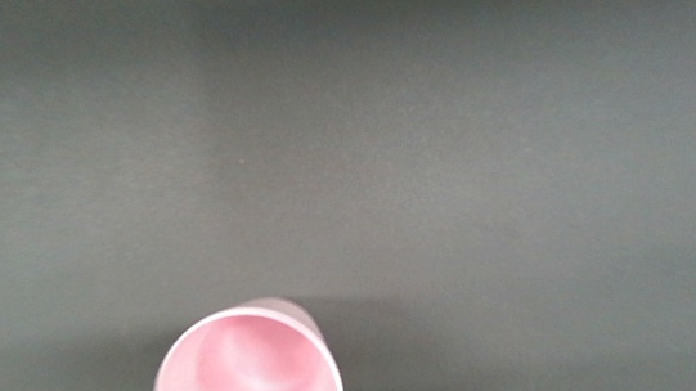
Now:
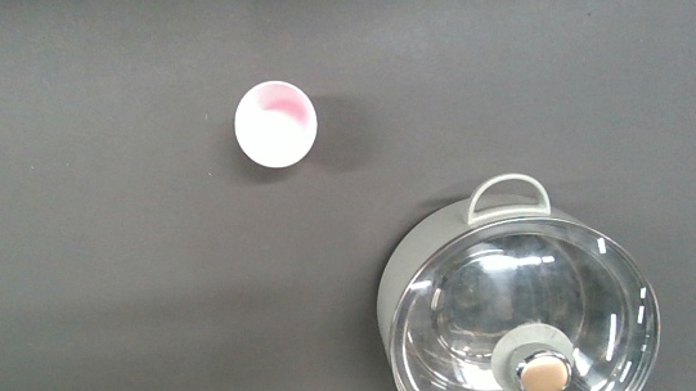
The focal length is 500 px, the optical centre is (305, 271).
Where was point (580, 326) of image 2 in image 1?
out of view
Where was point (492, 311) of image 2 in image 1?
out of view
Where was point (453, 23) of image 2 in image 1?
[594, 169]
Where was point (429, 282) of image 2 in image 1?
out of view
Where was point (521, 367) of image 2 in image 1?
out of view
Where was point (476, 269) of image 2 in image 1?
out of view
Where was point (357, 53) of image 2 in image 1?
[413, 220]
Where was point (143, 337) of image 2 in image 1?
out of view
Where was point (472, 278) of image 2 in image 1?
out of view
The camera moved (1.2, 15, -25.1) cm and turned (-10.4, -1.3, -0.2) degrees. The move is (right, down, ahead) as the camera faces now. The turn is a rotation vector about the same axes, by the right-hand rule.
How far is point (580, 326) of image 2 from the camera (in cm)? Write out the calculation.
Same point in image 1: out of view, so can't triangulate
Estimated depth ~ 52.7 cm
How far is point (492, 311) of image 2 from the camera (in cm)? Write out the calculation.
Same point in image 1: out of view, so can't triangulate
Estimated depth ~ 54.4 cm
